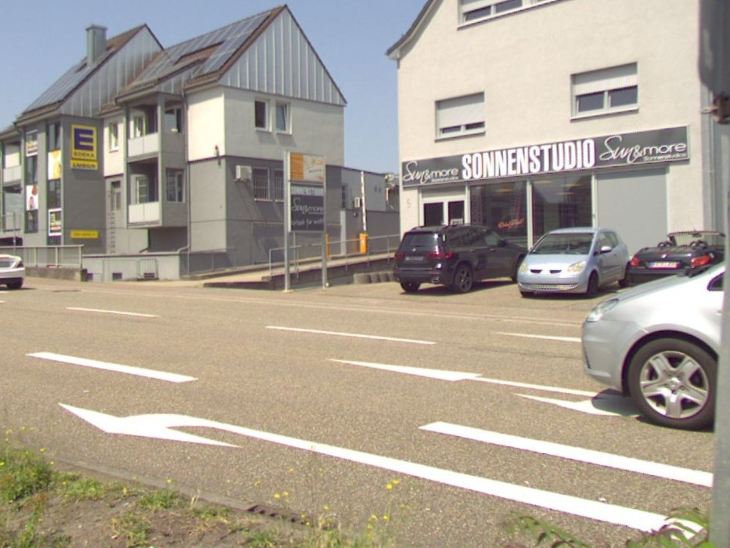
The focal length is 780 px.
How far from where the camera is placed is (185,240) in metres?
35.8

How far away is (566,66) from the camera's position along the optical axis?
74.3 ft

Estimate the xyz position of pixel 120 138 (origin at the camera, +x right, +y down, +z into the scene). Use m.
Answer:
(-12.73, -6.81, 39.42)

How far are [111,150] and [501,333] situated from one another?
1331 inches

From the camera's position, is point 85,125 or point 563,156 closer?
point 563,156

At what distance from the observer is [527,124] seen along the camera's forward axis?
23.5m

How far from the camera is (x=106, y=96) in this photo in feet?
133

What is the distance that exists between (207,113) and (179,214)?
4630mm

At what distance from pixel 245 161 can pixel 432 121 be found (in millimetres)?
11470

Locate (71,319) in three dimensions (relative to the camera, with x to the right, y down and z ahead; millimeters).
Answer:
(-5227, 800, 13554)

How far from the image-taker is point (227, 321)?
13.1 metres

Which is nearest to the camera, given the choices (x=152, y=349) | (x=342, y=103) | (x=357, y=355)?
(x=357, y=355)

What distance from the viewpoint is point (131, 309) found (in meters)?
15.7

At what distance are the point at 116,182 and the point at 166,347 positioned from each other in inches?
1276

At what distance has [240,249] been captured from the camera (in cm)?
3443

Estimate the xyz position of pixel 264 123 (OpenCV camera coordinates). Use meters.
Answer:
(-4.66, -6.75, 35.54)

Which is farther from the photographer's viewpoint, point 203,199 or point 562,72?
point 203,199

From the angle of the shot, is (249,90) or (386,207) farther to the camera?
(386,207)

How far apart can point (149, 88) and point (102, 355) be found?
27.2 metres

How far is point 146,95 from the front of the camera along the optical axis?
34.7m

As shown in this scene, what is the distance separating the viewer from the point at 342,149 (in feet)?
128

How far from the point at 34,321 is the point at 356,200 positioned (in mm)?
32683

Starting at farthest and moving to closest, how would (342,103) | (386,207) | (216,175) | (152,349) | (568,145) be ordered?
(386,207) → (342,103) → (216,175) → (568,145) → (152,349)
